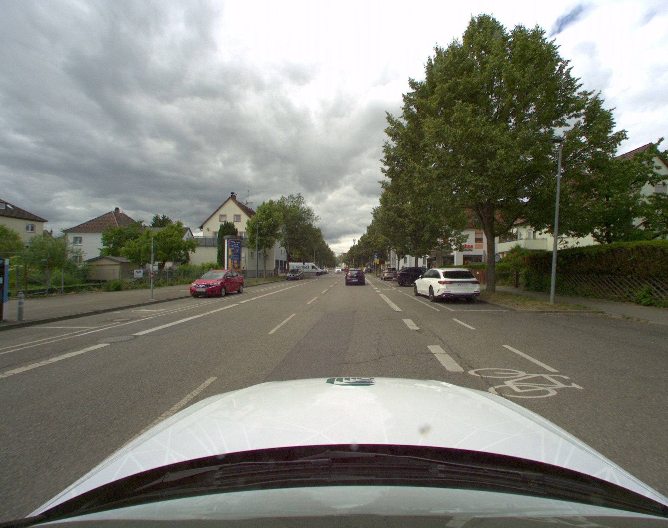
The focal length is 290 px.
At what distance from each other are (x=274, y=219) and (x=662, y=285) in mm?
30523

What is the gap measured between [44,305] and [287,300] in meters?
9.10

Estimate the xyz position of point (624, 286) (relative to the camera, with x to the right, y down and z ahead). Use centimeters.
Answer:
(1091, 84, 1054)

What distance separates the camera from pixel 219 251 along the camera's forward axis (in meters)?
34.0

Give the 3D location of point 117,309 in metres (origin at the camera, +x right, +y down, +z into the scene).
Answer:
(-8.28, 1.73, 11.61)

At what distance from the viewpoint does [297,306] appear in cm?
1202

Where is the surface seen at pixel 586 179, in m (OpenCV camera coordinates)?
(10.39, -3.42, 11.64)

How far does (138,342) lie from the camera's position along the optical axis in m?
6.42

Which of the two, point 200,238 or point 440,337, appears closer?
point 440,337

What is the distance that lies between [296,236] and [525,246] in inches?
1105

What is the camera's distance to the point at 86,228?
44250 millimetres

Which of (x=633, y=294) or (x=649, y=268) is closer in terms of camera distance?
(x=649, y=268)

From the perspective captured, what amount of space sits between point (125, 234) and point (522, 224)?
130ft

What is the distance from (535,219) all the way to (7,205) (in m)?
70.4

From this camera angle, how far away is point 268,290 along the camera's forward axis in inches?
797

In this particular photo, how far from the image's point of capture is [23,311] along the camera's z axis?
10.2 meters

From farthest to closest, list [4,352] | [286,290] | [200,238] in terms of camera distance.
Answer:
[200,238] → [286,290] → [4,352]

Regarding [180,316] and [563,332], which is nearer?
[563,332]

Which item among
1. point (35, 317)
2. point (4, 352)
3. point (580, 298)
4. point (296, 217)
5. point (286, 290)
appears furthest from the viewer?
point (296, 217)

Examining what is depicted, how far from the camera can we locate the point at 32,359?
17.7 ft

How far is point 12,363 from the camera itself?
5.12 m

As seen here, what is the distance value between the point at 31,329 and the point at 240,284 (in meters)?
11.0

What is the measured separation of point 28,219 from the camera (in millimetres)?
48949
